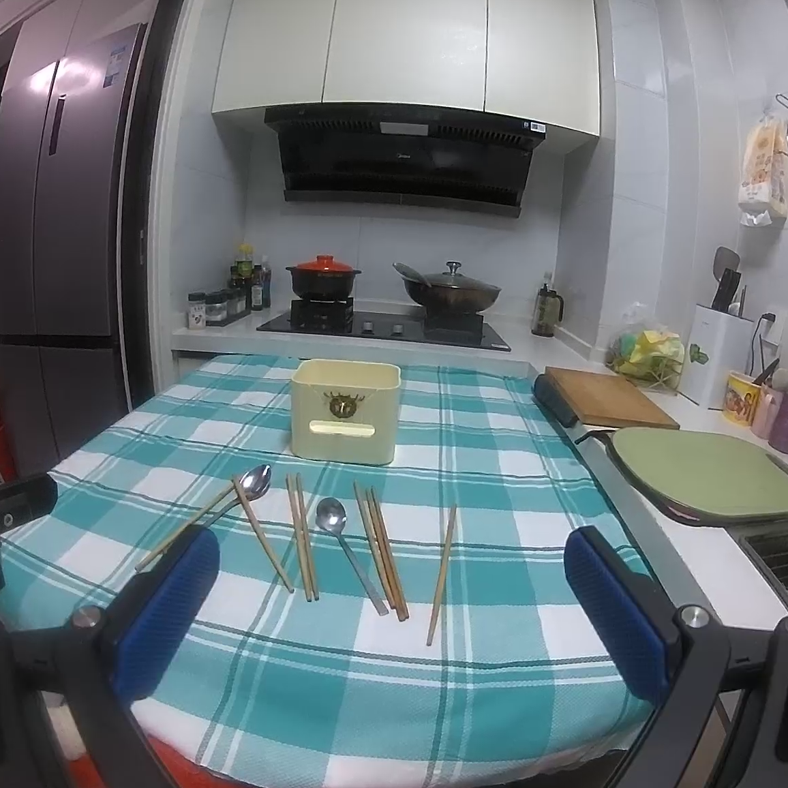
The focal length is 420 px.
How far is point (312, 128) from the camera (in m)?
1.14
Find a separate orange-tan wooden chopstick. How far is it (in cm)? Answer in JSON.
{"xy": [444, 563], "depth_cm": 42.6}
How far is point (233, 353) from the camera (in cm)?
110.8
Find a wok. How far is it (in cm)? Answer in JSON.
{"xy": [451, 292], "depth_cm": 119.0}
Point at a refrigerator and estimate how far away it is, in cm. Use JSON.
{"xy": [50, 258], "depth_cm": 97.7}
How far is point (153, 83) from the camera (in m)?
0.76
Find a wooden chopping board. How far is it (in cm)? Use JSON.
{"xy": [602, 400], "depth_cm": 74.3}
